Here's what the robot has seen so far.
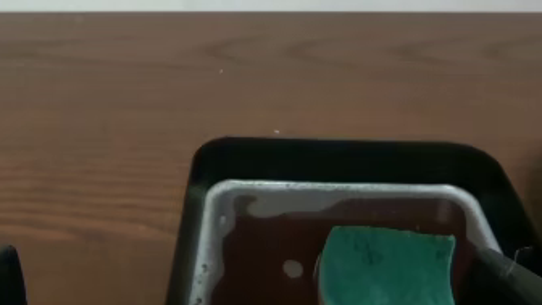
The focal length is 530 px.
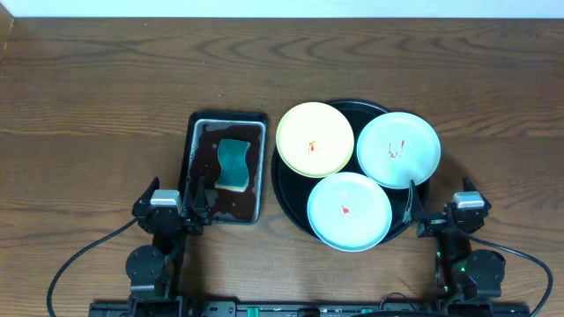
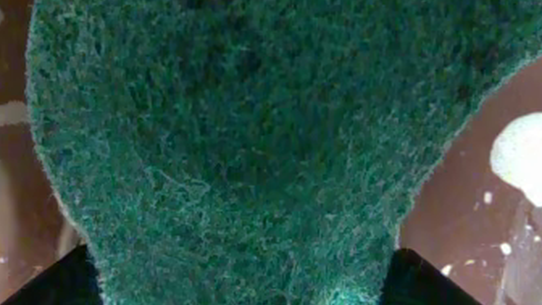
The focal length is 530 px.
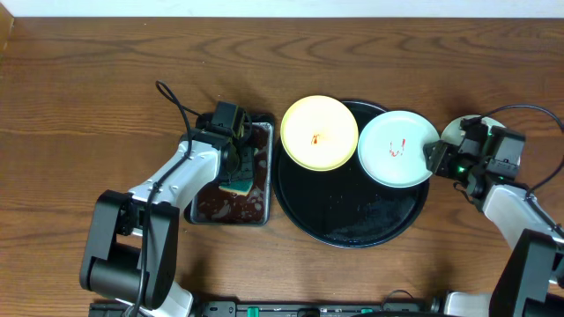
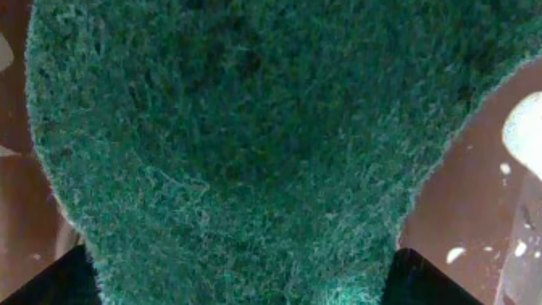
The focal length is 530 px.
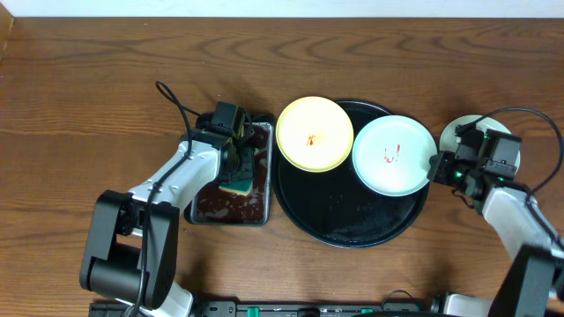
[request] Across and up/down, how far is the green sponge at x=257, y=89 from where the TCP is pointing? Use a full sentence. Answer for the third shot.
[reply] The sideways and vertical offset from the gripper's axis to the green sponge at x=257, y=89 is 0.3 centimetres right and 4.0 centimetres up.
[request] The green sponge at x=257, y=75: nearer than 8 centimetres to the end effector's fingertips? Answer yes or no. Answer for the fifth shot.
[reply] yes
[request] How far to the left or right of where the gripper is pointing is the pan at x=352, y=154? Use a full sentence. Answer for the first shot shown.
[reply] Measured sideways from the fingers, the position of the pan at x=352, y=154 is 7.0 centimetres right.
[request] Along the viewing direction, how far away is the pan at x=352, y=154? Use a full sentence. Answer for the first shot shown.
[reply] From where the picture was taken, the pan at x=352, y=154 is about 33.9 centimetres away.
